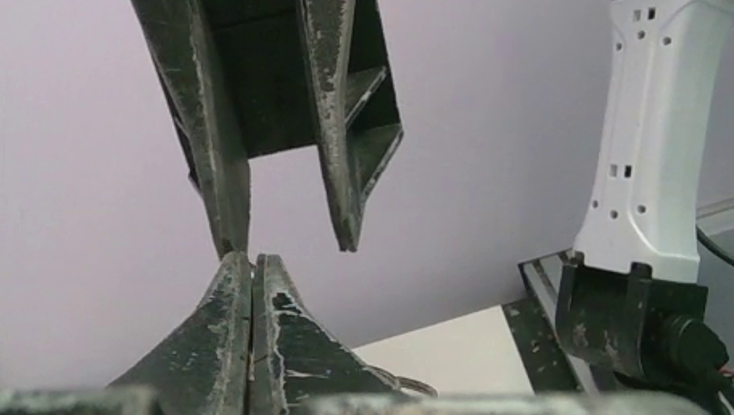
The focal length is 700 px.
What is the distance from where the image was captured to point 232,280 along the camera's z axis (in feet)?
0.405

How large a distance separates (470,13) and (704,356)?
41.6 centimetres

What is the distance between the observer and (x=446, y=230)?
828 millimetres

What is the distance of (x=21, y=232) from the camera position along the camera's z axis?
2.681 feet

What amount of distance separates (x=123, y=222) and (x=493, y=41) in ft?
1.555

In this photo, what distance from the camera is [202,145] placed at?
0.633 ft

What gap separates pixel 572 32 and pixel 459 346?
1.135 ft

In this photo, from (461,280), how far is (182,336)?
0.770 meters

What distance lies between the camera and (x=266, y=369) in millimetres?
85

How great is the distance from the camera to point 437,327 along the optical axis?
79.1cm

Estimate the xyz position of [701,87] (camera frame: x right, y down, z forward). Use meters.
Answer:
(0.203, -0.074, 0.459)

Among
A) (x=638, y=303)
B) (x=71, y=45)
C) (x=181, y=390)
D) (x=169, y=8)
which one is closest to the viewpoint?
(x=181, y=390)

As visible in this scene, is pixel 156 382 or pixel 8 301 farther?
pixel 8 301

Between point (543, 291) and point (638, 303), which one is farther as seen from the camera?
point (543, 291)

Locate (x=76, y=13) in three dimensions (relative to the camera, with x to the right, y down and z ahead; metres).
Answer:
(-0.323, -0.216, 0.727)

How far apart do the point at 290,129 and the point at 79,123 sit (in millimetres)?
609

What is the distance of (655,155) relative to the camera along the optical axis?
45.7 centimetres

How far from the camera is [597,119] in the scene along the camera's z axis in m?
0.788

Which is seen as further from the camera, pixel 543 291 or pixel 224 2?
pixel 543 291

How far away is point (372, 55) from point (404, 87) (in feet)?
1.770

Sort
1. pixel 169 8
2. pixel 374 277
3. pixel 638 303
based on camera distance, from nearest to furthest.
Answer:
pixel 169 8
pixel 638 303
pixel 374 277

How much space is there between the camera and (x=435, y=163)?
0.799 meters

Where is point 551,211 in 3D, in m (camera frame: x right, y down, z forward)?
(0.203, 0.004, 0.823)
